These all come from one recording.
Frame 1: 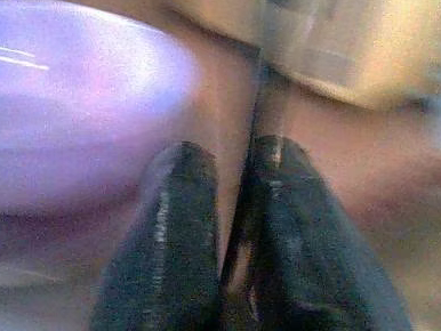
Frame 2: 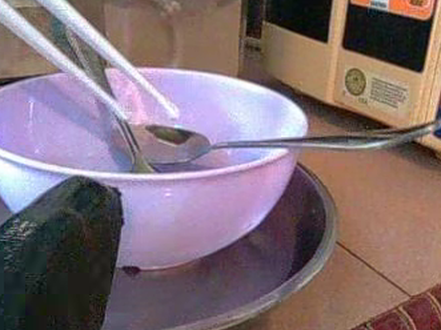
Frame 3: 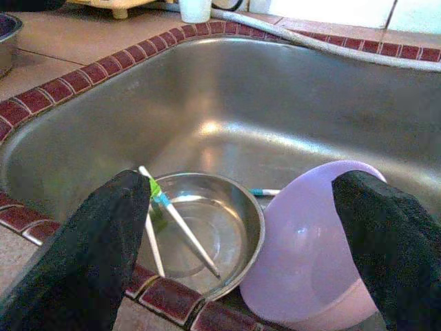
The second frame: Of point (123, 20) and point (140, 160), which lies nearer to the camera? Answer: point (140, 160)
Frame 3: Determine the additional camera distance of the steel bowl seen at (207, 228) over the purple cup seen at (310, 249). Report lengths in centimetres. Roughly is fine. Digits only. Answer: 4
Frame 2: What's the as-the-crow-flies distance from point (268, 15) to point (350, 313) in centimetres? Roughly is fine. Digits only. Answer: 29
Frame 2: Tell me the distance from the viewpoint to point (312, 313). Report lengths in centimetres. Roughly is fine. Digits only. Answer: 22
